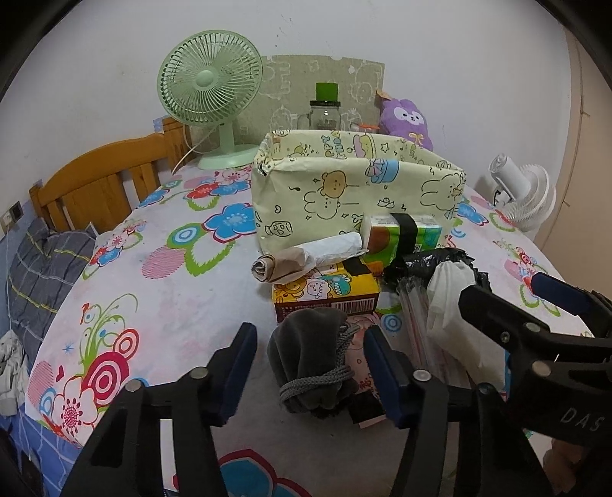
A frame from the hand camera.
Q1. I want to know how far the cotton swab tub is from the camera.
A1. no cotton swab tub visible

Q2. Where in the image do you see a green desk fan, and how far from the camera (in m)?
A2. 209,92, 0.323 meters

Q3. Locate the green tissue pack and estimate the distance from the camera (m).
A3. 402,235, 0.184 meters

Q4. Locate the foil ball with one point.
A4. not in view

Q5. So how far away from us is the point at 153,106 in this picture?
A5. 0.462 meters

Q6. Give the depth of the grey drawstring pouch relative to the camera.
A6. 0.104 meters

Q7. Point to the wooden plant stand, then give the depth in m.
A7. not in frame

